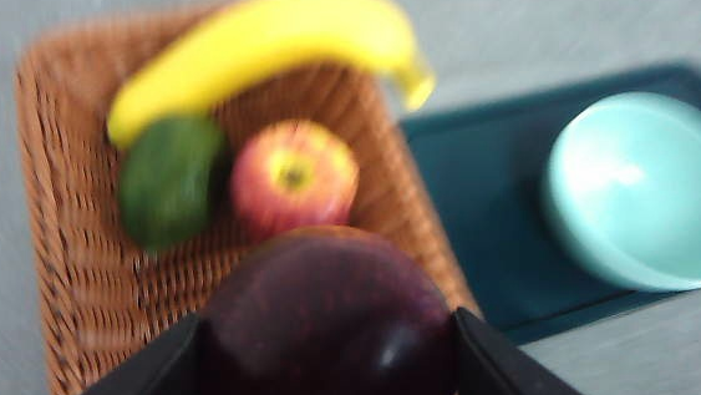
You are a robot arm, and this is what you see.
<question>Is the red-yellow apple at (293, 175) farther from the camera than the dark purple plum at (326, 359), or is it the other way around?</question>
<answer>red-yellow apple</answer>
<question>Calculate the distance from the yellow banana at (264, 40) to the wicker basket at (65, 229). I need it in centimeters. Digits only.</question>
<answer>15</answer>
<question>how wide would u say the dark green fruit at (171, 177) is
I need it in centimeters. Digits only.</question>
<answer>5</answer>
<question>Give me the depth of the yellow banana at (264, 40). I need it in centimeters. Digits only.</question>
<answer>32</answer>
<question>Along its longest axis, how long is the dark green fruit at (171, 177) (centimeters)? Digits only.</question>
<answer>8</answer>
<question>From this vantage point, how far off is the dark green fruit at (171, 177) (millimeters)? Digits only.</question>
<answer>301</answer>
